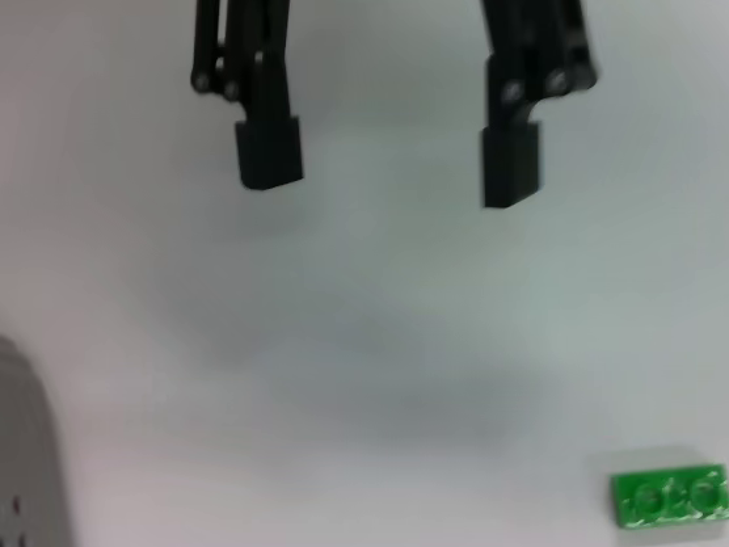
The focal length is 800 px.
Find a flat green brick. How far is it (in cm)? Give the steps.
Location: (671, 500)
Opposite edges: (668, 467), (674, 524)
Size in the image = √((674 − 668)² + (524 − 467)²) = 57 px
True size ≈ 1.6 cm
Depth = focal length × true size / size in the image = 800 × 1.6 / 57 = 22.5 cm
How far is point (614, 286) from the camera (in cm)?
25.8
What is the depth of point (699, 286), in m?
0.26
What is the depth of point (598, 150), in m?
0.27
